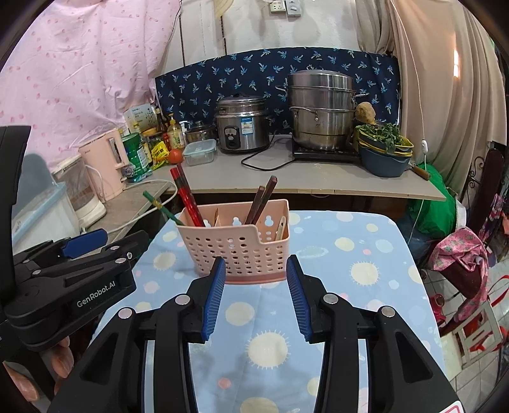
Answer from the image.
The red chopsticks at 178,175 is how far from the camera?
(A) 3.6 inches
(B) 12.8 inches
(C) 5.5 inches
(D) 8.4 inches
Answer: (B)
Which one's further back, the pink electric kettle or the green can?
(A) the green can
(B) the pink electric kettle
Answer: (A)
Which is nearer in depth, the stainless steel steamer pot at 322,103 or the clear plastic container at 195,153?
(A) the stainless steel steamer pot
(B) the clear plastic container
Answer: (A)
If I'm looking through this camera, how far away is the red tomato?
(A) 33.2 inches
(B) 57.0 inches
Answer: (A)
